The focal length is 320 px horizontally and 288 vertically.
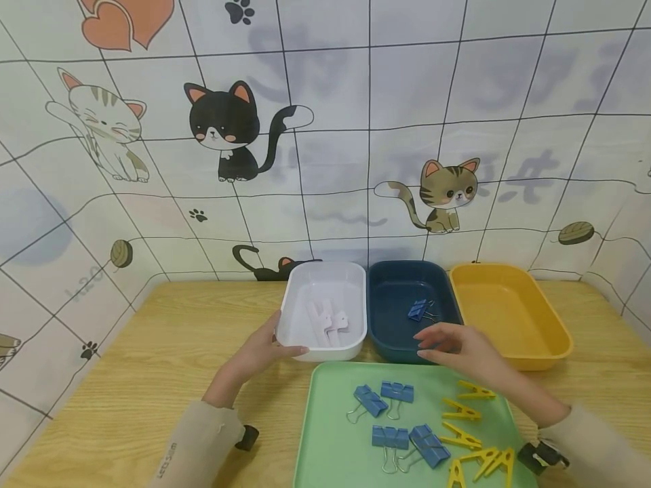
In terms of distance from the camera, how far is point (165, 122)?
497mm

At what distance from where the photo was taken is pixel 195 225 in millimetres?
642

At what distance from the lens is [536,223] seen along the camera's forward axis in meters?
0.616

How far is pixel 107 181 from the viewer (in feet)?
1.968

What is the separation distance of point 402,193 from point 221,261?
1.392ft

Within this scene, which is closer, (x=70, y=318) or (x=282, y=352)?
(x=282, y=352)

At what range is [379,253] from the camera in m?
0.680

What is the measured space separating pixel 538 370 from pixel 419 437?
23.8 centimetres

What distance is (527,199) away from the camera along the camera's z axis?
0.590 meters

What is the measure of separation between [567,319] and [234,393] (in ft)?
2.002

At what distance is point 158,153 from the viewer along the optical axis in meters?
0.531

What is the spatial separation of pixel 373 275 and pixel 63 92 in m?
0.616

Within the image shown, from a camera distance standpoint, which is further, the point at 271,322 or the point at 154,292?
the point at 154,292

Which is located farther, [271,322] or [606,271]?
[606,271]

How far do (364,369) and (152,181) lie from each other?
51.4 cm

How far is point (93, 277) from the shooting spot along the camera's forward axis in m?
0.595

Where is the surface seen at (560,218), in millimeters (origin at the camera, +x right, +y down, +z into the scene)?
(453, -56, 602)

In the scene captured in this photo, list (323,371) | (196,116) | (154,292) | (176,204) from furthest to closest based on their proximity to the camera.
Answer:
1. (154,292)
2. (176,204)
3. (323,371)
4. (196,116)

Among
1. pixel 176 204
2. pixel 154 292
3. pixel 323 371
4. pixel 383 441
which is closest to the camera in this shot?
pixel 383 441

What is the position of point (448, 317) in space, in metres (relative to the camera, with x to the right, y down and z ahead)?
(0.233, 0.154, 0.597)

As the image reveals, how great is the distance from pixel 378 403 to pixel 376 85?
523 millimetres

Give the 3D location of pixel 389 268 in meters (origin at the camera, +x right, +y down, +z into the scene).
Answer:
(0.142, 0.061, 0.702)

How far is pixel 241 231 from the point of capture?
2.122 feet
